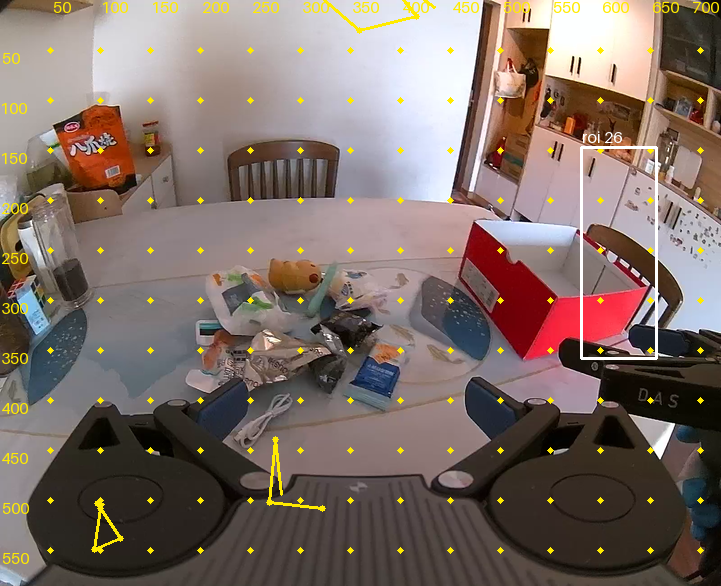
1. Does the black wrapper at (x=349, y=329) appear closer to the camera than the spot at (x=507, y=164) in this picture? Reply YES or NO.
YES
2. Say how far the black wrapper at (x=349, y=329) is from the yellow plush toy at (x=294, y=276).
12 centimetres
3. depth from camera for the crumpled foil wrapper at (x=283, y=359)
33 centimetres
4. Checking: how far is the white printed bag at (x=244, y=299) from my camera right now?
40 centimetres
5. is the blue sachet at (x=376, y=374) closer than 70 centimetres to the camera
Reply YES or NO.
YES
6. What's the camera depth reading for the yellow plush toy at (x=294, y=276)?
46 centimetres
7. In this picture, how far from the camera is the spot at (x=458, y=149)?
146 centimetres
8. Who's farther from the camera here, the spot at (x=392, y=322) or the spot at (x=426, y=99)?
the spot at (x=426, y=99)
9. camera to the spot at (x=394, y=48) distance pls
111 centimetres
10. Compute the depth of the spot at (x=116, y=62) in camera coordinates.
81 centimetres
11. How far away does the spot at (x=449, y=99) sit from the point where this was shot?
130 centimetres
